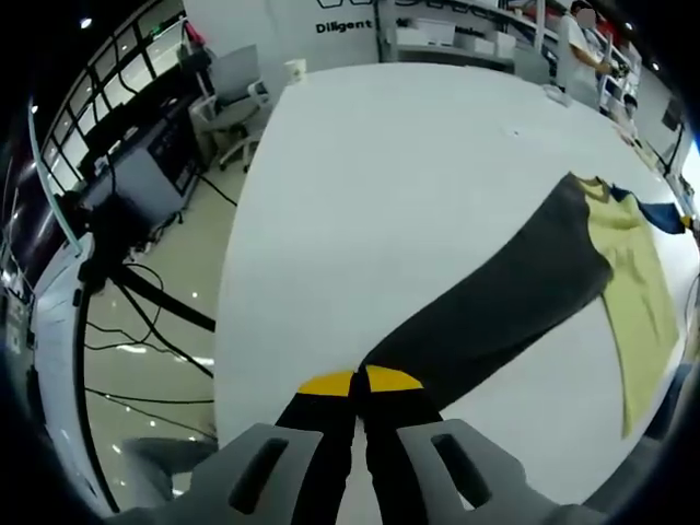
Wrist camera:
greater camera distance (pixel 533,137, pixel 329,222): Pixel 533,137
dist pixel 164,233 to pixel 377,158: 194.2 cm
viewer distance to pixel 164,233: 142.0 cm
distance camera to pixel 377,158: 30.0 cm
